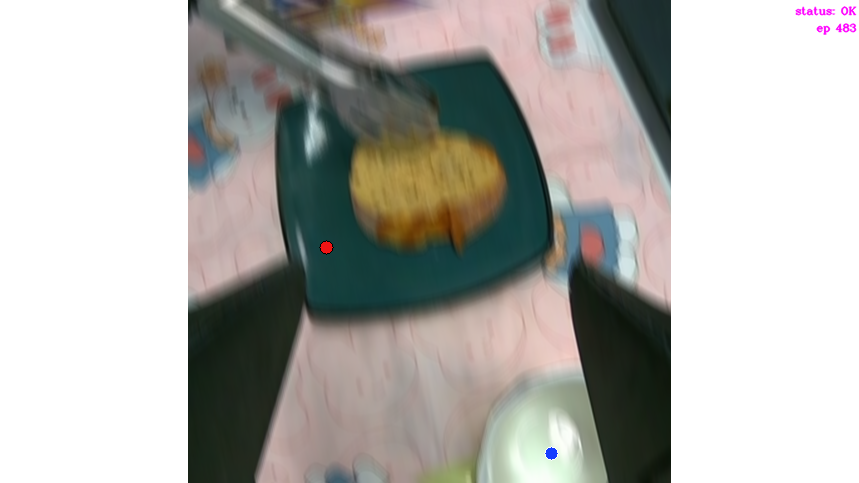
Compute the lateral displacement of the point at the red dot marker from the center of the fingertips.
left 0.085 m

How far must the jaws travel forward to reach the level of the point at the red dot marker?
0.114 m

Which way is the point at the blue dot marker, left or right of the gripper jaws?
right

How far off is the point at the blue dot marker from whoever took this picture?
0.202 m

